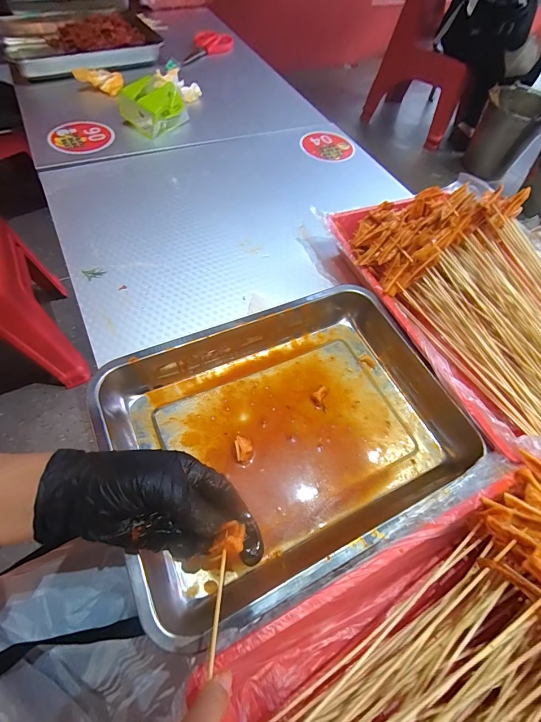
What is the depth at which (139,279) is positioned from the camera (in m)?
0.478

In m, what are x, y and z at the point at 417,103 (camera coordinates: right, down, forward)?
(0.963, -1.687, 2.239)

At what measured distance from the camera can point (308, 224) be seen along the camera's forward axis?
0.569 m

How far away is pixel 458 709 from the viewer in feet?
0.830

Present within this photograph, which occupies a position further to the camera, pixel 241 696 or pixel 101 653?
pixel 101 653

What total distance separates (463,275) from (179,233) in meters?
0.408

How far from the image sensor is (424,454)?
37.6 cm

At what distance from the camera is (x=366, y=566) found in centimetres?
26.4

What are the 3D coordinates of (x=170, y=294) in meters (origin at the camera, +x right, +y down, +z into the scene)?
(-0.137, -0.092, 0.471)

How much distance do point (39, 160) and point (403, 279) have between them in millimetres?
640

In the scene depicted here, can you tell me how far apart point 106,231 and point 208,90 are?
0.541 metres

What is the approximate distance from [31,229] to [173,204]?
3.491ft

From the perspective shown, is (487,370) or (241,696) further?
(487,370)

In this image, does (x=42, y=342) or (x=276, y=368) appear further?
(x=42, y=342)

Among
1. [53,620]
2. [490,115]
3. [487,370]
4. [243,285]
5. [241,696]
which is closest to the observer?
[241,696]

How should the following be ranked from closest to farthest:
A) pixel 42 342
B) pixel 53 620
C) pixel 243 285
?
pixel 53 620 → pixel 243 285 → pixel 42 342

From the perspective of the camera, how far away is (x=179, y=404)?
0.383 metres

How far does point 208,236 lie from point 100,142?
1.087 ft

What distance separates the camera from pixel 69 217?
21.07 inches

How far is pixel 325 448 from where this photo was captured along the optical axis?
0.372 meters

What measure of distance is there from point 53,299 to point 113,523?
3.813 ft

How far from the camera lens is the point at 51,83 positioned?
75.7 centimetres

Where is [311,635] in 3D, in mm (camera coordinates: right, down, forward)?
(33, 220, 275)
